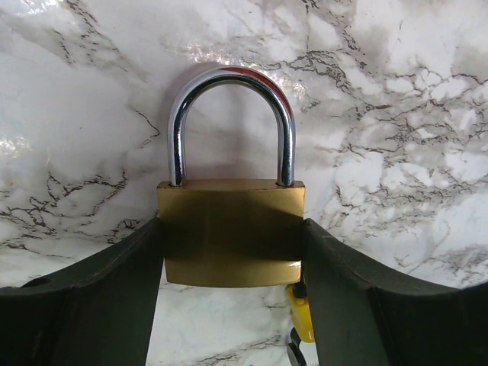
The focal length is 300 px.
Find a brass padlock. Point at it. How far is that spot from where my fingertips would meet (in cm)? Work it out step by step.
Where the fingertips would meet: pixel (233, 224), depth ≈ 14.9 cm
Brass padlock: pixel (234, 229), depth ≈ 13.4 cm
Ahead = object depth − fingertip depth = 13.4 − 14.9 = -1.5 cm
Right of the fingertips ≈ 0.1 cm
Down from the fingertips ≈ 0.0 cm
Straight-line distance = √(ahead² + right² + down²) = √((-1.5)² + 0.1² + 0.0²) = 1.5 cm
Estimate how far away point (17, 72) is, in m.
0.105
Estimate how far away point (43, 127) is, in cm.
11.5
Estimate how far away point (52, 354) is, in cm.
6.3
